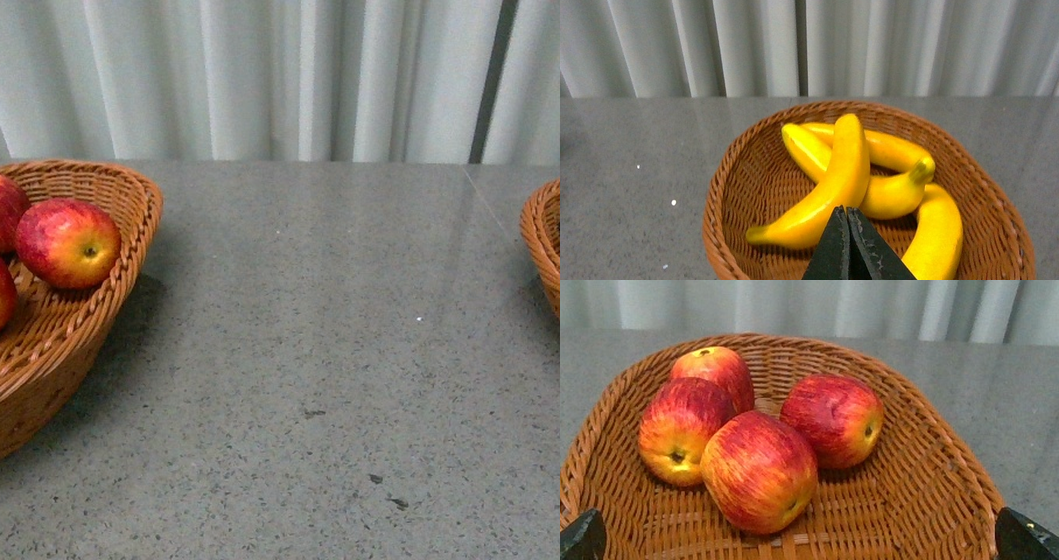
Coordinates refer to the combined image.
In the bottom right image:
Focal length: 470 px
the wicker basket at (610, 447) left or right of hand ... left
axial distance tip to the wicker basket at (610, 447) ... 0.181m
